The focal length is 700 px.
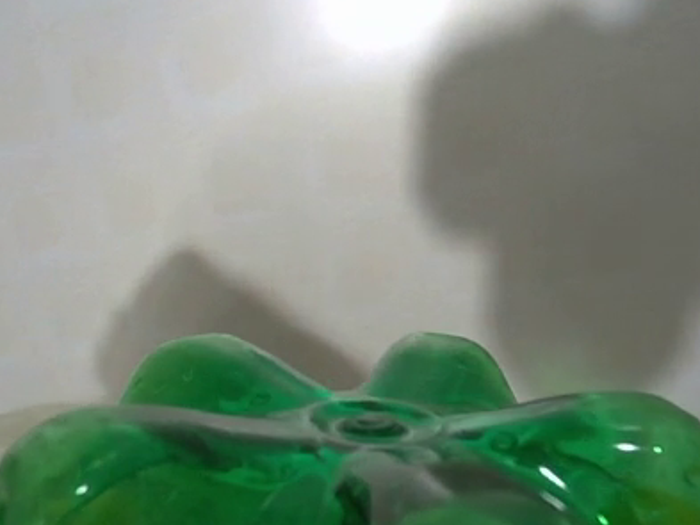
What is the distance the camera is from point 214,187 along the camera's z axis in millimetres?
278

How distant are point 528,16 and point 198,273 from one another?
0.531 ft

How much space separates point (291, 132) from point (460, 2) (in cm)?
7.5

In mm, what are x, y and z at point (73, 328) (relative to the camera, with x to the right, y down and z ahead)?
(-127, 31, 320)

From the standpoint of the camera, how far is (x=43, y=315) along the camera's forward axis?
1.052 ft

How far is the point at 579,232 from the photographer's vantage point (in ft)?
0.85

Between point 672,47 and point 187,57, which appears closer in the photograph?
point 672,47

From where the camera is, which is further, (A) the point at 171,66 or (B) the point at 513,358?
(B) the point at 513,358

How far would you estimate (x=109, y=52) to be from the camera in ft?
0.86

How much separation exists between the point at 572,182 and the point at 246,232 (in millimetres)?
127

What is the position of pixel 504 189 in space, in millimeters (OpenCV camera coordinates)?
(57, -26, 257)

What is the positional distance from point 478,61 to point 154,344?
185 mm

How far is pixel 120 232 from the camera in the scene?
0.29 meters

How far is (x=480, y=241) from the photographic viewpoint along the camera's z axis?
0.27 meters

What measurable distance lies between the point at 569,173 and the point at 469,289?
5.9 centimetres

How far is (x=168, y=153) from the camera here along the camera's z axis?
27.6cm

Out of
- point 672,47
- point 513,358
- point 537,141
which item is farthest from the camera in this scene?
point 513,358

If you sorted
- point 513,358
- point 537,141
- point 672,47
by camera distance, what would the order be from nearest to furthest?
point 672,47, point 537,141, point 513,358

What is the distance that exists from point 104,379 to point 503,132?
21.5 cm

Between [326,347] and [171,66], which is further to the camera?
[326,347]

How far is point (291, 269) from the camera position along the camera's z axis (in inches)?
11.32

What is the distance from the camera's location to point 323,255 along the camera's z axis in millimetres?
282

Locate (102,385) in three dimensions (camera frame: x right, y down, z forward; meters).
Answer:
(-0.119, 0.059, 0.332)
